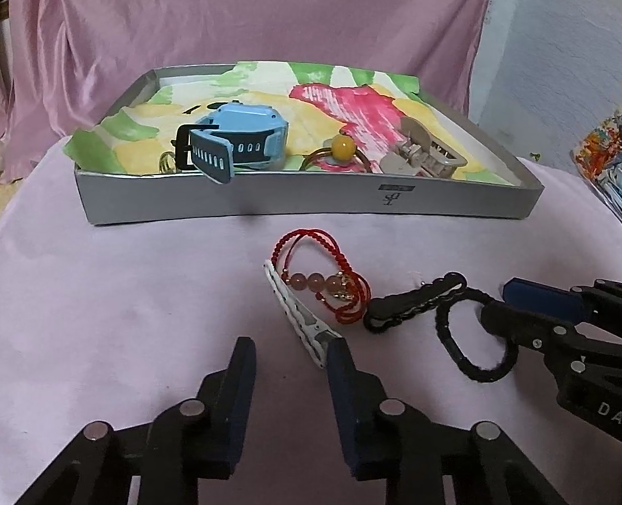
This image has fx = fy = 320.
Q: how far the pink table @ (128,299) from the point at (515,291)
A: ~8.2 inches
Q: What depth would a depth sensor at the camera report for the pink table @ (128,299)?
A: ~5.1 inches
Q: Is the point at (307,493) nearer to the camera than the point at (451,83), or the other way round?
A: the point at (307,493)
